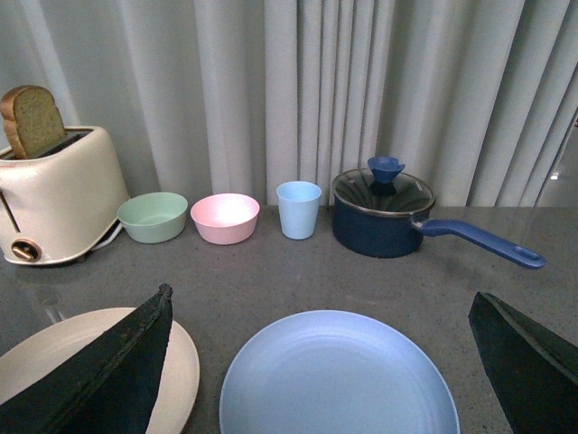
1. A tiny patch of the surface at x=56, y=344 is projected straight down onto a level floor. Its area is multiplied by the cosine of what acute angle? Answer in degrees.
32
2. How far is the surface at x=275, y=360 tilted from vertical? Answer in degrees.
71
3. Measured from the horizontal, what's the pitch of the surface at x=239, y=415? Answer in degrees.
37
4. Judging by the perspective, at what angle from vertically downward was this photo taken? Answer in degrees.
59
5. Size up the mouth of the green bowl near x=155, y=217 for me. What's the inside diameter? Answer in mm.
106
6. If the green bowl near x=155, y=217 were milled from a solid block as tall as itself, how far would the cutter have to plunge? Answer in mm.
35
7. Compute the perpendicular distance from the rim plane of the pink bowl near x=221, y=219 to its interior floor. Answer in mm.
37
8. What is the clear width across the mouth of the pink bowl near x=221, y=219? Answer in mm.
107
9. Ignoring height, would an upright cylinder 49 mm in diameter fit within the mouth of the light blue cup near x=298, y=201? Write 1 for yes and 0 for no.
1
